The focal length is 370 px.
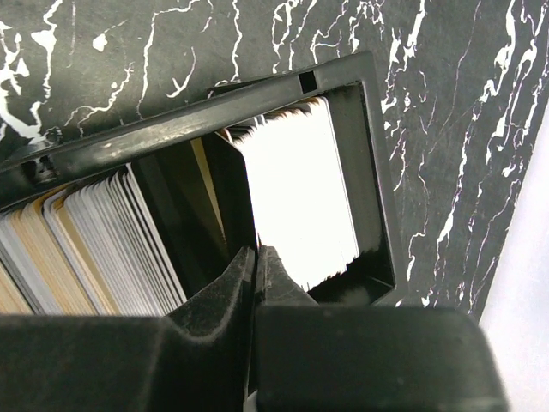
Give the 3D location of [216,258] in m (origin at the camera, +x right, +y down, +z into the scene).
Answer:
(-0.026, 0.024, 0.168)

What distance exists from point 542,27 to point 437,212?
0.211 meters

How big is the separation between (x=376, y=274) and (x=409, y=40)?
174 millimetres

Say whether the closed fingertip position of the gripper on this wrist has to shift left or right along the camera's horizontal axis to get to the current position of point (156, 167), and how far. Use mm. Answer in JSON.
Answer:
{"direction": "left", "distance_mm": 40}

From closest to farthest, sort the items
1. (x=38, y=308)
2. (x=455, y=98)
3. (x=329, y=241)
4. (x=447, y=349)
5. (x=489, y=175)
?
(x=447, y=349)
(x=38, y=308)
(x=329, y=241)
(x=455, y=98)
(x=489, y=175)

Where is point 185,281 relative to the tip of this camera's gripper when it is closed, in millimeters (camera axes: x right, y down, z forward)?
(-31, 14, 11)

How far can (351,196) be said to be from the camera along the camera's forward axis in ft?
0.588

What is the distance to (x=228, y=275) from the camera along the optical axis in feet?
0.357

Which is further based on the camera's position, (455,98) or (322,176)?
(455,98)

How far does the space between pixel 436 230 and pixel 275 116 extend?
22.7 cm

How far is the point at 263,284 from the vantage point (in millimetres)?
99

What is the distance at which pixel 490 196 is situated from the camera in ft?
1.179

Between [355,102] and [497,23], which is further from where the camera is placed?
[497,23]

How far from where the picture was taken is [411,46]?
265mm

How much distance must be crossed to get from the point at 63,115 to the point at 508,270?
1.439ft

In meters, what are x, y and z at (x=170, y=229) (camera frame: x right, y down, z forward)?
(-0.043, 0.010, 0.154)

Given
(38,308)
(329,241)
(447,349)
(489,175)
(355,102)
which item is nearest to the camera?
(447,349)

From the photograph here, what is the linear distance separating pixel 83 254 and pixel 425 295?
0.956 feet

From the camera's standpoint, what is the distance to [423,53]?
272 mm

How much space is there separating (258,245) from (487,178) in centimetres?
28.9

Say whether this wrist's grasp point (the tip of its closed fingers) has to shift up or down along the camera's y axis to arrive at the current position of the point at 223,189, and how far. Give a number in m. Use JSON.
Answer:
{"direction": "up", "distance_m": 0.026}

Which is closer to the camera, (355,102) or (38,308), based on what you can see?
(38,308)

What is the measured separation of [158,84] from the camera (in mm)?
181

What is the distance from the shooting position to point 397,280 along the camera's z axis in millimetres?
184

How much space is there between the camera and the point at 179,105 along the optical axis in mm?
188

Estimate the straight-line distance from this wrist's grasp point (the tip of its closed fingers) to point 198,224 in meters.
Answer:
0.031

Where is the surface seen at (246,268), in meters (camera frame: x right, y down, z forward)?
(-0.009, 0.019, 0.116)
